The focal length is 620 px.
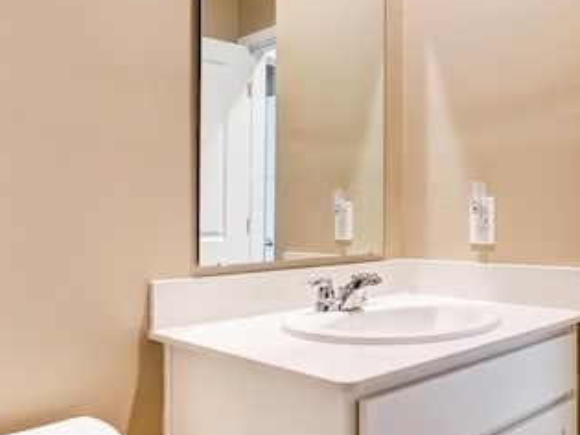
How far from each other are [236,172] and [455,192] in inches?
24.8

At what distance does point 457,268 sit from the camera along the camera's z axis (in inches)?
65.7

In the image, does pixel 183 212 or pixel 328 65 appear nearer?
pixel 183 212

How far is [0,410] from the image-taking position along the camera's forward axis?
3.74 ft

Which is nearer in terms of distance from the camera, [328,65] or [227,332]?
[227,332]

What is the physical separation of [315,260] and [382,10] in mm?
763

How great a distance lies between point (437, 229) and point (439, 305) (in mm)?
274

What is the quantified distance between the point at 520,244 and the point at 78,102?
1074mm

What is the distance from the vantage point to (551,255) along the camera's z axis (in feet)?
4.80

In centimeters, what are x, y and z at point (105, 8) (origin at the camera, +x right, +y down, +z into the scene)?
(-35, -41, 124)

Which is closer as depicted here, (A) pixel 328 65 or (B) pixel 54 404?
(B) pixel 54 404

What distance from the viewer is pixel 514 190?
154cm

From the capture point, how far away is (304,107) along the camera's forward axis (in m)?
1.62

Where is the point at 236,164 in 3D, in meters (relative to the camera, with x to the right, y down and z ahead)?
(-0.12, -0.12, 1.46)

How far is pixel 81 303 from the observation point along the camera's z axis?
48.4 inches

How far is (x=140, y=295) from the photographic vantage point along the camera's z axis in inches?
51.3

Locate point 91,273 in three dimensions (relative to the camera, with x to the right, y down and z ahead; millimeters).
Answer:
(-372, 105, 1238)

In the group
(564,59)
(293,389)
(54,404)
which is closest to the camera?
(293,389)

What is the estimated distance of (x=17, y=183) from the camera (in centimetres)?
115

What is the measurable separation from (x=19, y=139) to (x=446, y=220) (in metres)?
1.09

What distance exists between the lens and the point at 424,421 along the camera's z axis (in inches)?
40.4

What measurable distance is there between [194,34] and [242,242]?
48 cm

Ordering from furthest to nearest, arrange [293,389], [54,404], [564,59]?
[564,59] > [54,404] > [293,389]
